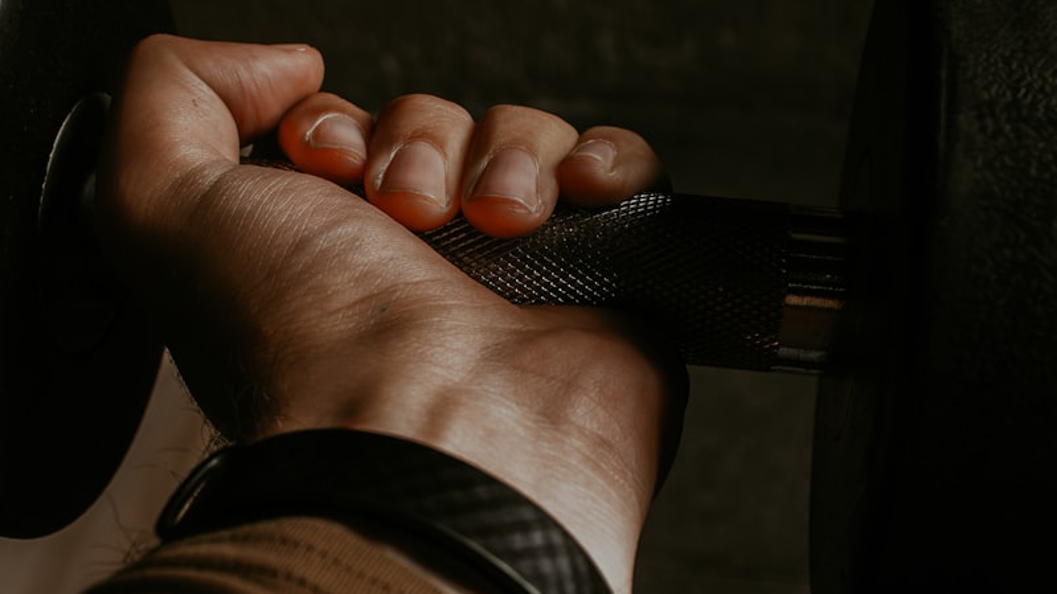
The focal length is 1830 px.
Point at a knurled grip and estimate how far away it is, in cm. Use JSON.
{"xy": [667, 269], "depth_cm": 36.8}
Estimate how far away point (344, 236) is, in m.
0.363
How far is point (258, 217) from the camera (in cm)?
36.4
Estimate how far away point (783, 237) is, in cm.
36.4
